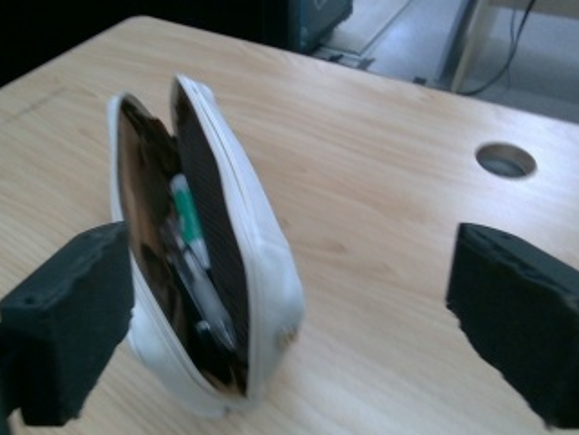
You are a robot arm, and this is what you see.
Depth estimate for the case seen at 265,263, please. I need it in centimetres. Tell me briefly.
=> The distance from the camera to the case seen at 265,263 is 16.8 cm.
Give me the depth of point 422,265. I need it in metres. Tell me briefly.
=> Point 422,265 has a depth from the camera of 0.295 m.
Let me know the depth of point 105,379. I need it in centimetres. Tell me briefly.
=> Along the camera's viewing axis, point 105,379 is 23.8 cm out.
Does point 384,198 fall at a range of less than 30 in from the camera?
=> Yes
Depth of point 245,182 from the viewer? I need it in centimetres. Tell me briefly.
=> The depth of point 245,182 is 19.1 cm.
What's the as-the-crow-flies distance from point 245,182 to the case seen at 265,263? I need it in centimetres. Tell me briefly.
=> The case seen at 265,263 lies at a distance from point 245,182 of about 4.5 cm.
